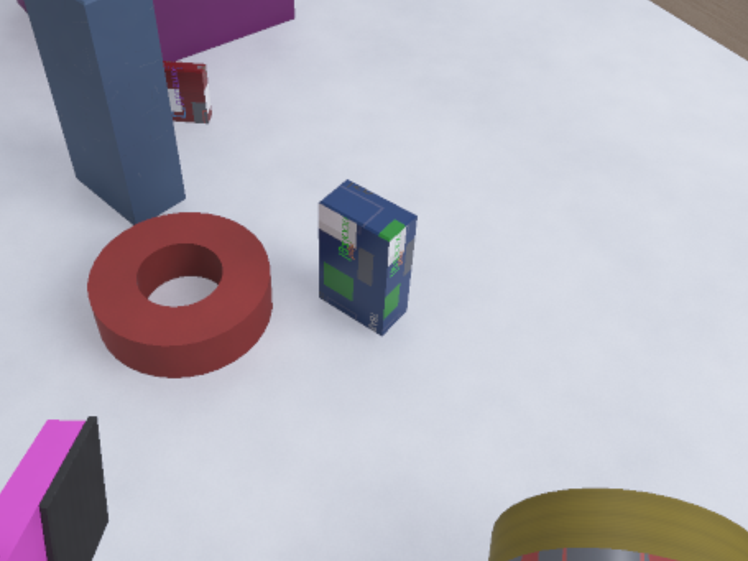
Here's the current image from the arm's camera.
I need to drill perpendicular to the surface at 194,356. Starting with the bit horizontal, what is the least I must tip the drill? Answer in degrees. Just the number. 0
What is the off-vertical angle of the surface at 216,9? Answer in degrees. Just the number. 0
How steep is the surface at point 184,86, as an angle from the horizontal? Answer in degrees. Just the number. 90
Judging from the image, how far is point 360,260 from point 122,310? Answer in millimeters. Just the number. 87
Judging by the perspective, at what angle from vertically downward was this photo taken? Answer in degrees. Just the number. 42
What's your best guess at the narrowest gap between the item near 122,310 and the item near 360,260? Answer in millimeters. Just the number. 18
